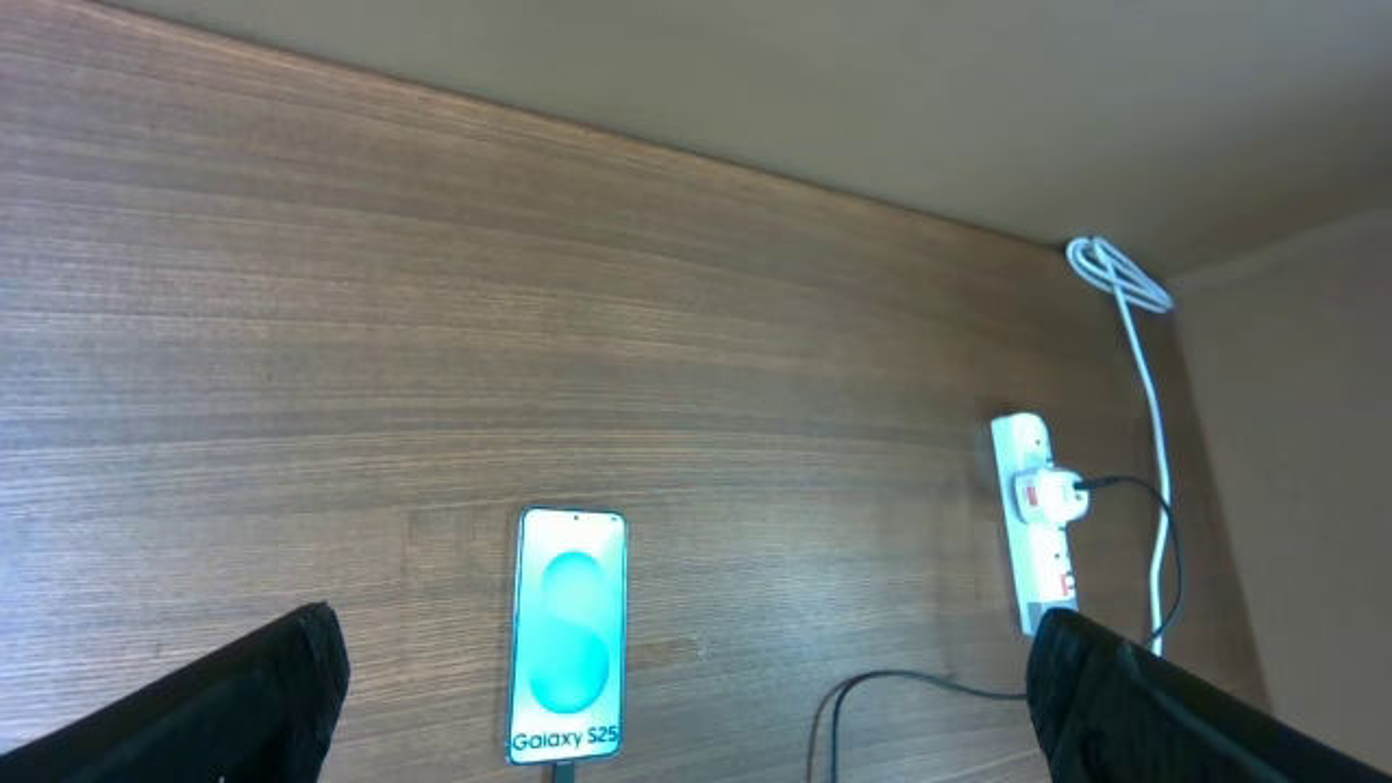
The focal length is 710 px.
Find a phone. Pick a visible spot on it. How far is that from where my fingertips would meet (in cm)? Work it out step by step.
Where the fingertips would meet: pixel (690, 642), depth ≈ 9.5 cm
Phone: pixel (573, 542), depth ≈ 44.2 cm
Forward = object depth − fingertip depth = 44.2 − 9.5 = 34.7 cm
Right of the fingertips ≈ -7.7 cm
Down from the fingertips ≈ 6.0 cm
Straight-line distance = √(forward² + right² + down²) = √(34.7² + (-7.7)² + 6.0²) = 36.0 cm
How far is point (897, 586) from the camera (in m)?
0.58
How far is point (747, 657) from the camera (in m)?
0.49
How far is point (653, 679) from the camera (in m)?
0.45
